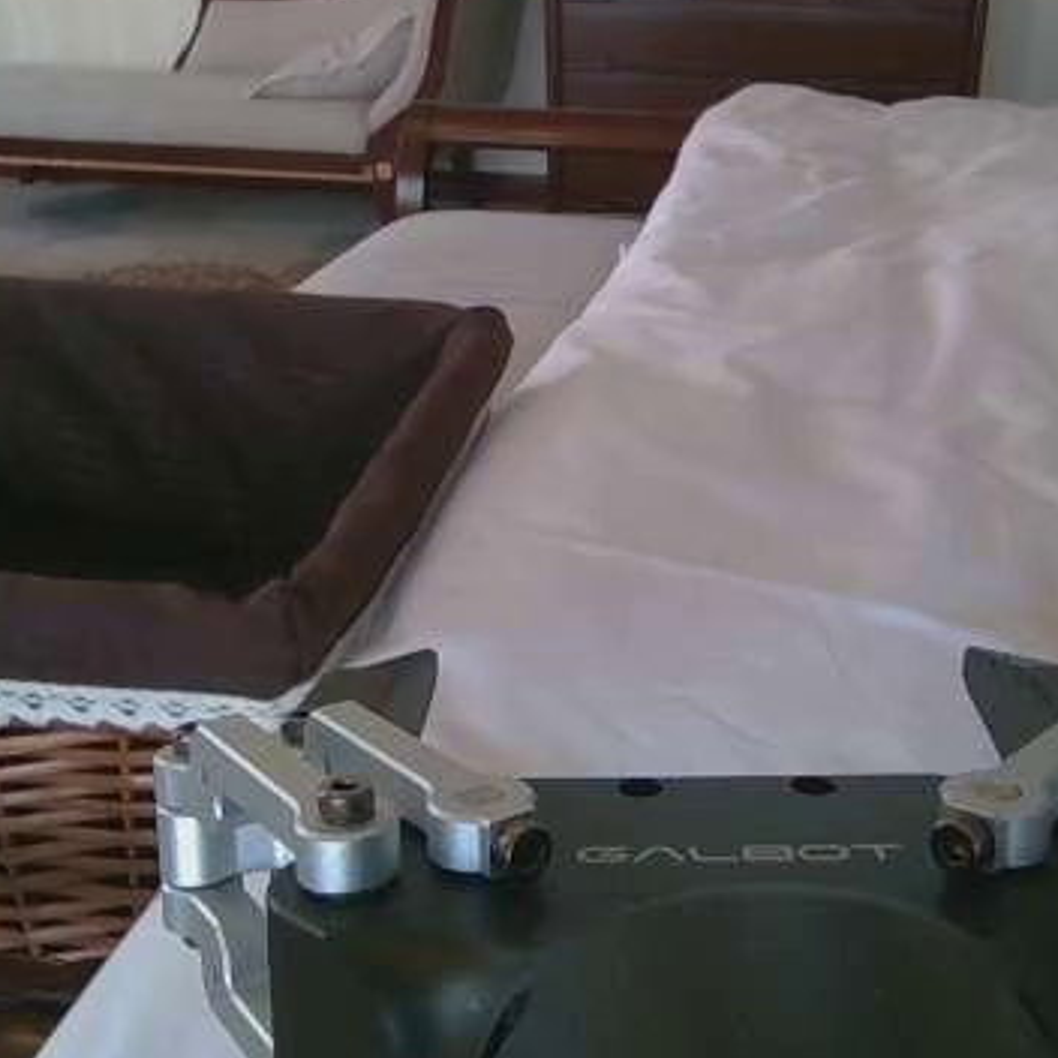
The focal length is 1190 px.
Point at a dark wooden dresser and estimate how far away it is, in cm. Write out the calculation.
Location: (677, 10)
Edges: (548, 12), (984, 12)
Size in the image = 984 − 548 = 436 px
True size ≈ 109.1 cm
Depth = focal length × true size ÷ size in the image = 1190 × 109.1 ÷ 436 = 297.8 cm
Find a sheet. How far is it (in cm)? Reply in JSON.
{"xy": [930, 380], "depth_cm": 65.3}
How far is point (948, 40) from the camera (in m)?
2.943
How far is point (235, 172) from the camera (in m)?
3.005
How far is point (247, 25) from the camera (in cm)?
343.7
